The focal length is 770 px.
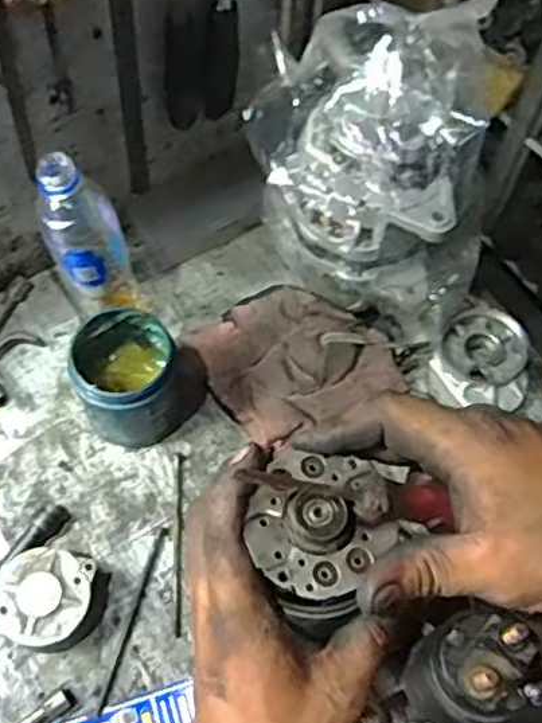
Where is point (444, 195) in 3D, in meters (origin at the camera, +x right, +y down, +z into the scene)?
(0.137, -0.130, 0.644)

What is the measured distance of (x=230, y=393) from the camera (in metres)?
0.724

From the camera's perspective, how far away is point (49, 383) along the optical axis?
2.385ft

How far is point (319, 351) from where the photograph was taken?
709 mm

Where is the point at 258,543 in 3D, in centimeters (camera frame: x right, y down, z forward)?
(-0.5, 8.3, 33.9)

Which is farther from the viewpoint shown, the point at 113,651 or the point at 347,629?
the point at 113,651

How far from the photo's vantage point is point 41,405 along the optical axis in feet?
2.346

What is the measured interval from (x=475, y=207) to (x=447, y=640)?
16.41 inches

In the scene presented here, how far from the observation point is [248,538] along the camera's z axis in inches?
13.40

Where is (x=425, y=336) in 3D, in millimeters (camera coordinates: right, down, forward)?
(148, -21, 764)

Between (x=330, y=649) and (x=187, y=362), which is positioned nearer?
(x=330, y=649)

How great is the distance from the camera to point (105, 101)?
2.201 feet

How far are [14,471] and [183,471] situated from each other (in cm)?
15.6

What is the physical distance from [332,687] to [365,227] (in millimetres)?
428

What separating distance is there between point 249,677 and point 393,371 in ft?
1.416

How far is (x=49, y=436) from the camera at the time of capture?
700mm

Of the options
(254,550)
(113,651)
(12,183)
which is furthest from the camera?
(12,183)

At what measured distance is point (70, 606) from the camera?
23.02 inches

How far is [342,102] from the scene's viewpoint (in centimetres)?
61.9

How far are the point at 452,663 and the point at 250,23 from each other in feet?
1.813

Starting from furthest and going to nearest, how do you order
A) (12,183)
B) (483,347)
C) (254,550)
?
(483,347), (12,183), (254,550)

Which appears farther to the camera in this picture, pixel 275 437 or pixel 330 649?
pixel 275 437

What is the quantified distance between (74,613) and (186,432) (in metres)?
0.198
